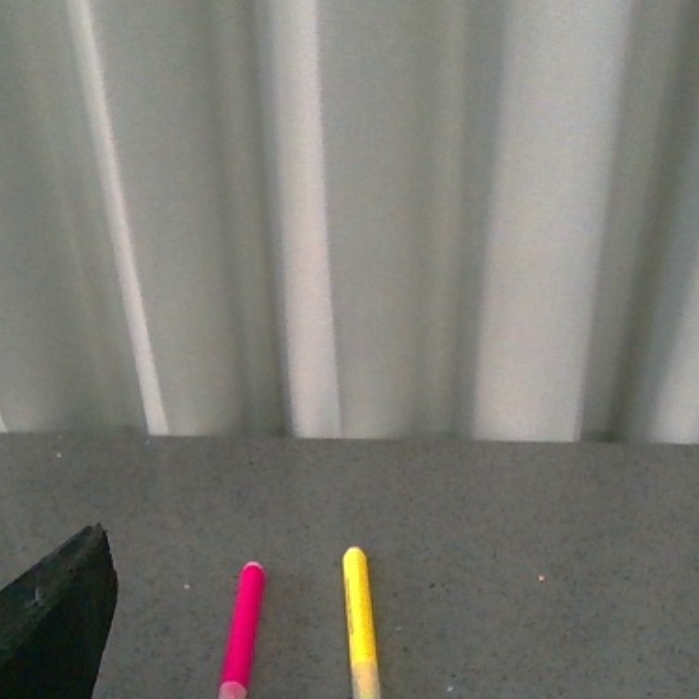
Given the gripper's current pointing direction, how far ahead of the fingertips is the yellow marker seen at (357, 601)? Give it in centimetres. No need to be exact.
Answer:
26
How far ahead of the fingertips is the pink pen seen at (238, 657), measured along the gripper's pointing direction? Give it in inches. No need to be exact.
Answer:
9
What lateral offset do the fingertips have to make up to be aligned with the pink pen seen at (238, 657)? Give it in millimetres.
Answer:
70 left
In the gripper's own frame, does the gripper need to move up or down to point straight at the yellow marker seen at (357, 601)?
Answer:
down
